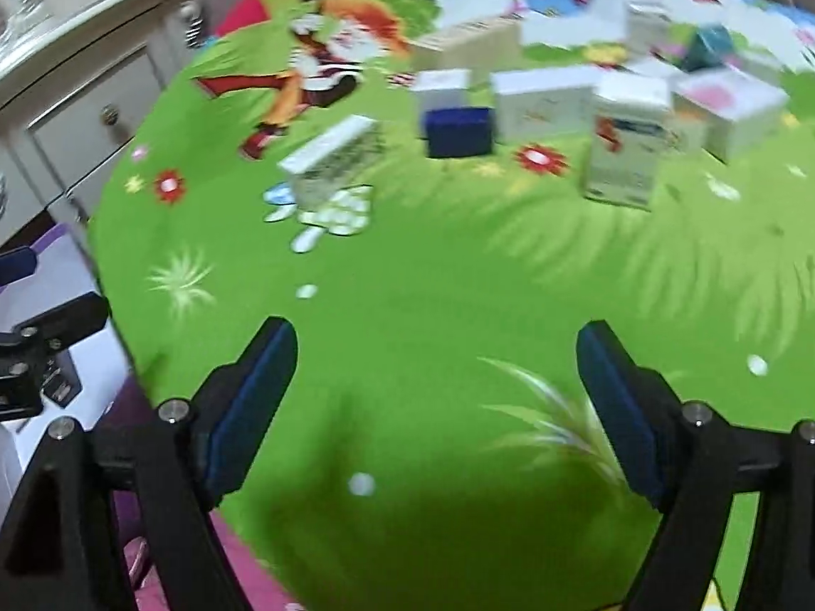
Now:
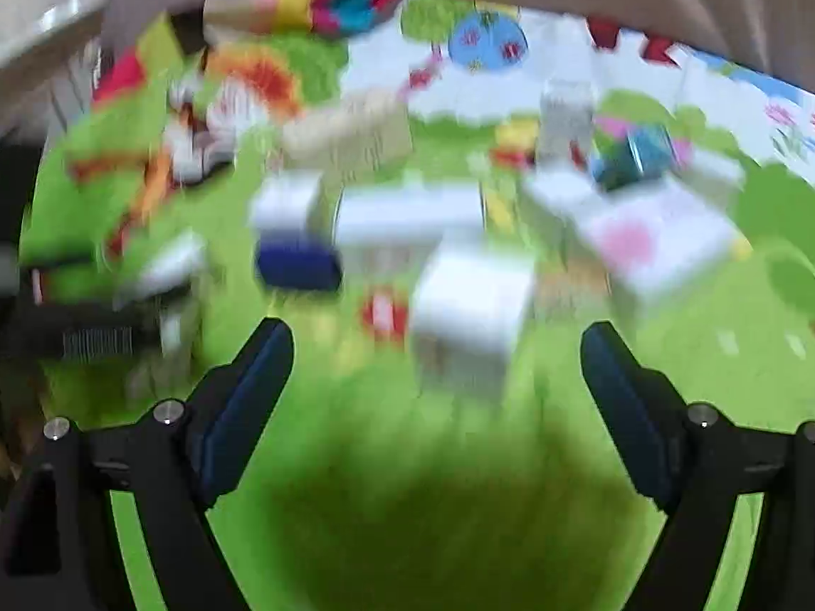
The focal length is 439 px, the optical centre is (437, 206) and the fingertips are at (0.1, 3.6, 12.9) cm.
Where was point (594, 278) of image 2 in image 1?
[696, 116]
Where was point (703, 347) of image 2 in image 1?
[778, 171]
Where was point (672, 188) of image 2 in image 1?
[736, 71]
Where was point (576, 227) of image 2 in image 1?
[674, 89]
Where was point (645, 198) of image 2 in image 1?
[718, 75]
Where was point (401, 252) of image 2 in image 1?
[547, 110]
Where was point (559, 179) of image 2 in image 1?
[650, 65]
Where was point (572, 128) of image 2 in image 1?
[653, 31]
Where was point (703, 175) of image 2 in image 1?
[757, 63]
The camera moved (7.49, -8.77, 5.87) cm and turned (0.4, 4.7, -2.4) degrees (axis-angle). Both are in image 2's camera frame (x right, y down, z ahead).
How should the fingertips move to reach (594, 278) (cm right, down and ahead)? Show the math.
Same point in image 1: (696, 116)
Lens distortion: too large to triangulate
Estimated depth ~ 20.7 cm
Right of the camera ~ 7.8 cm
Down from the camera ~ 3.6 cm
Offset = (right, down, depth) - fingertips = (7.8, 3.6, 20.7) - (0.1, 3.6, 12.9) = (7.7, 0.0, 7.8) cm
Between the fingers? no
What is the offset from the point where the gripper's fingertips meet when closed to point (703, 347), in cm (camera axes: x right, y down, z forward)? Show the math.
Same point in image 1: (778, 171)
Lens distortion: too large to triangulate
Estimated depth ~ 19.7 cm
Right of the camera ~ 14.4 cm
Down from the camera ~ 7.6 cm
Offset = (right, down, depth) - fingertips = (14.4, 7.6, 19.7) - (0.1, 3.6, 12.9) = (14.3, 4.0, 6.8) cm
Between the fingers? no
